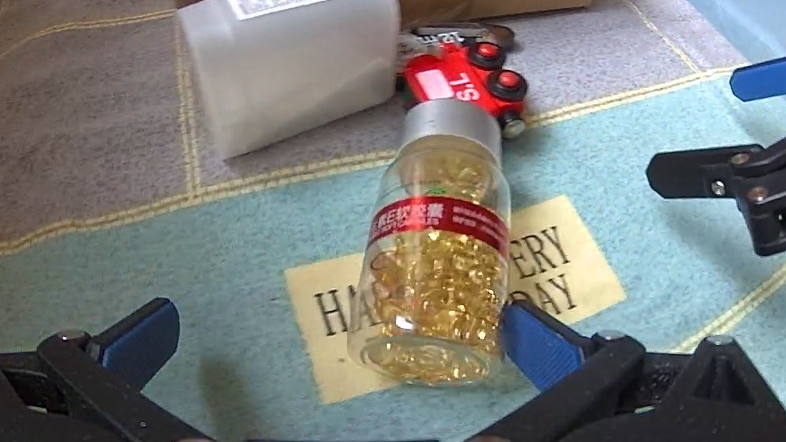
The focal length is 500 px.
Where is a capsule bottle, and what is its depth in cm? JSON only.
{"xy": [438, 252], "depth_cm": 13.6}
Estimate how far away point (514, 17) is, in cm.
28.4
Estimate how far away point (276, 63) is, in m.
0.184
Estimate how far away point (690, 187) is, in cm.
15.3
